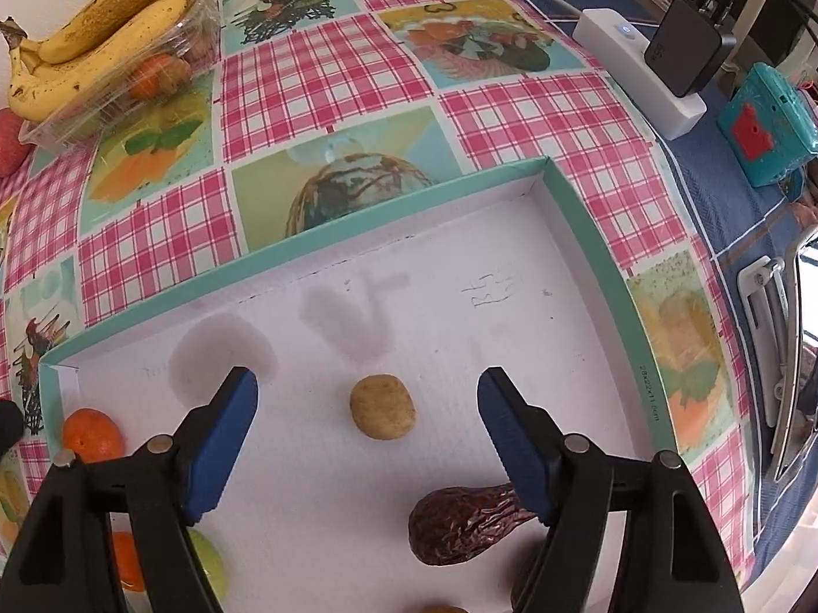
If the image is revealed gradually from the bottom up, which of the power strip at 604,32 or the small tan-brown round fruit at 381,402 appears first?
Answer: The small tan-brown round fruit
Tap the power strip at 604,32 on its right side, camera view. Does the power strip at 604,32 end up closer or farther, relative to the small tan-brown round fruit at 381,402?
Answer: Closer
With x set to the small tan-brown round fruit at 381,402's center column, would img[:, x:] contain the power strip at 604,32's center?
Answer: Yes
